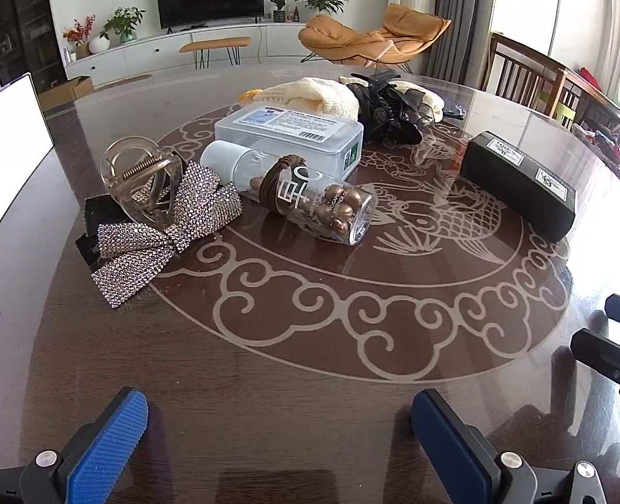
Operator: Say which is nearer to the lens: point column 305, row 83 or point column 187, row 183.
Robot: Point column 187, row 183
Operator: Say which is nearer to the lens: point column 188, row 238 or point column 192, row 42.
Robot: Point column 188, row 238
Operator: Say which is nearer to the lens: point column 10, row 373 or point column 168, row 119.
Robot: Point column 10, row 373
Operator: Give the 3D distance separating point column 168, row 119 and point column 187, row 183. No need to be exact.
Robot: 0.20 m
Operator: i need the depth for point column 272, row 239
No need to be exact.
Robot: 0.17 m
